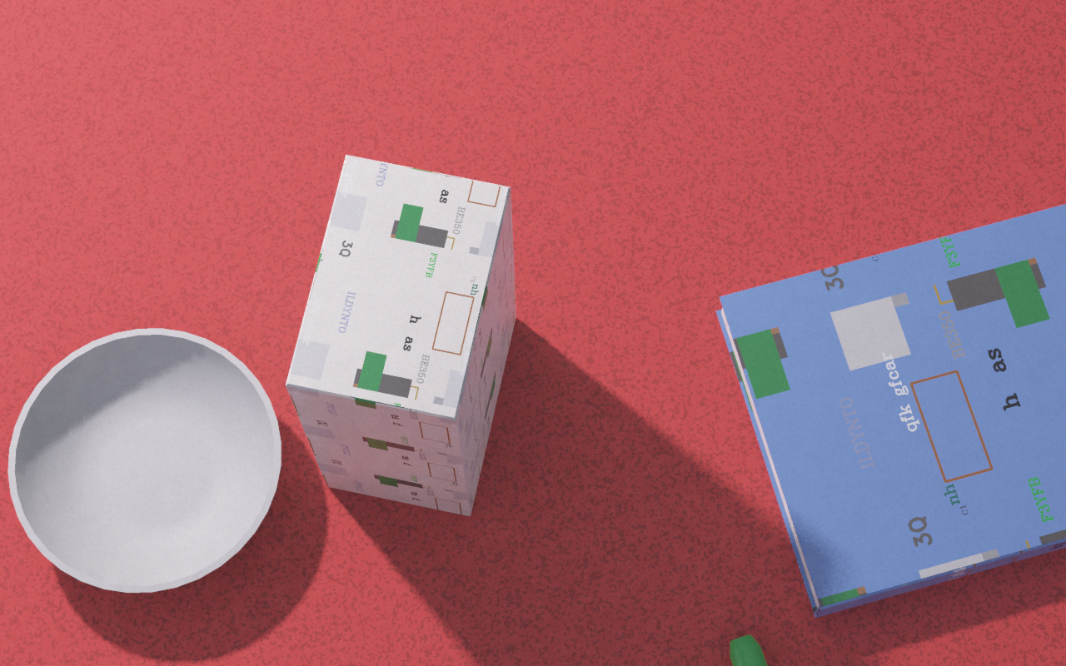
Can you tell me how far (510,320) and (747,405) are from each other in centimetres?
11.5

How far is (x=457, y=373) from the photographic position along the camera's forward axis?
2.595ft

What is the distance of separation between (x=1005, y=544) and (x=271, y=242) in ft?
1.188

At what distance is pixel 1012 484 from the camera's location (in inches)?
36.19

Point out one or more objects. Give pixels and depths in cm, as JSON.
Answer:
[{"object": "bowl", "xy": [144, 460], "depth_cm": 94.2}]

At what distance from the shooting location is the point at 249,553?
0.933 meters

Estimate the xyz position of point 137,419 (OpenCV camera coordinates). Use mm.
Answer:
(-180, 39, 948)

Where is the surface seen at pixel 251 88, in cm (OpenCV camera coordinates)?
(-13.6, -11.8, 100.4)

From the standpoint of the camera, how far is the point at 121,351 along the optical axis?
3.085 ft

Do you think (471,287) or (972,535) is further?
(972,535)

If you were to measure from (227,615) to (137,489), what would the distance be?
7.1cm

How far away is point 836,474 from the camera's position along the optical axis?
3.022ft

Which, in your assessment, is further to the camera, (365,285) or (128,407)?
(128,407)

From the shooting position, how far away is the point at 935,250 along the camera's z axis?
0.954m

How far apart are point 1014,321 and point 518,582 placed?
253 mm

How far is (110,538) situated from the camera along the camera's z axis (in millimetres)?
930

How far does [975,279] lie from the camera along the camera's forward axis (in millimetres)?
949

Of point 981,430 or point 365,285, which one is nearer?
point 365,285
